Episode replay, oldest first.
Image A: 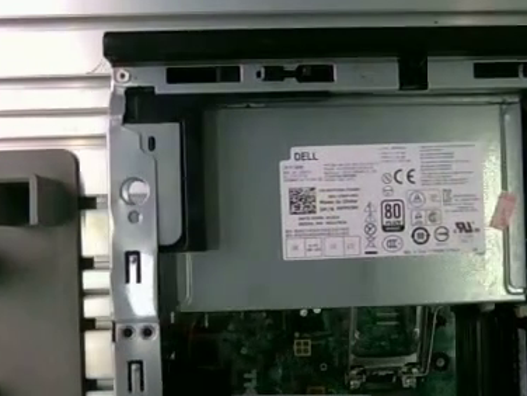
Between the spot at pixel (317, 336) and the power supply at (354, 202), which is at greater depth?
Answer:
The spot at pixel (317, 336)
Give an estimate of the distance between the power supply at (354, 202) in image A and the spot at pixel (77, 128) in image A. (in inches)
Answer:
9.0 in
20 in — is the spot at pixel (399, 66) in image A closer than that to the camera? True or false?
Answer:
True
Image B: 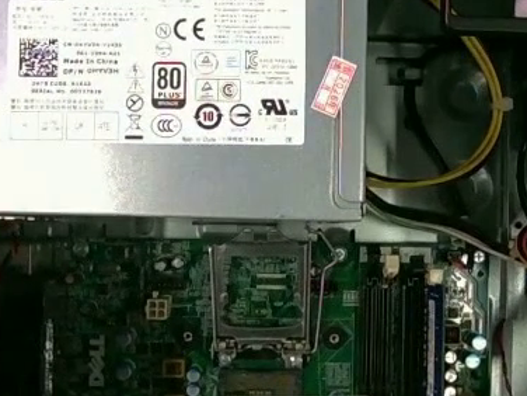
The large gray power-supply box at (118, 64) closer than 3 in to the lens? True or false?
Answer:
False
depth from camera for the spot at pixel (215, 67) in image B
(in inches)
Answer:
5.8 in
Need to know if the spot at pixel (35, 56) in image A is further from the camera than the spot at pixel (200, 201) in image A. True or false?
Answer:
True
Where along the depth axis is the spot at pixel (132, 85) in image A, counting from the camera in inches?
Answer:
7.9 in
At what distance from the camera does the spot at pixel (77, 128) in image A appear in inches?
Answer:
14.5 in
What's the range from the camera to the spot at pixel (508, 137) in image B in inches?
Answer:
11.6 in
